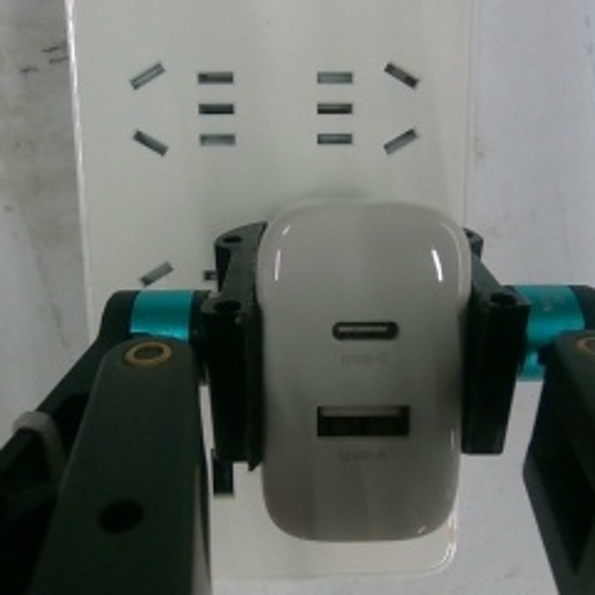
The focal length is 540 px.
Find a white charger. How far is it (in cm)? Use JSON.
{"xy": [363, 264], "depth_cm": 8.8}
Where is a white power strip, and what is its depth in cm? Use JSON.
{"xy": [259, 105], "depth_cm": 11.1}
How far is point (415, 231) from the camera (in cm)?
8.8
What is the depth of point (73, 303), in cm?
14.6
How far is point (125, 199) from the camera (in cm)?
11.4
